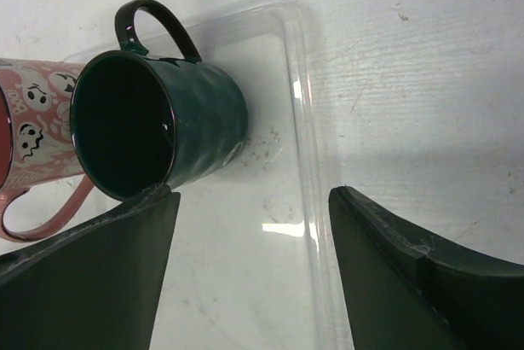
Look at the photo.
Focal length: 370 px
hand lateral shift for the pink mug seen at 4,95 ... Left by 14.3 cm.
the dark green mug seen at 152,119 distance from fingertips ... 16.1 cm.
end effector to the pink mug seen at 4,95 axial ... 7.6 cm.
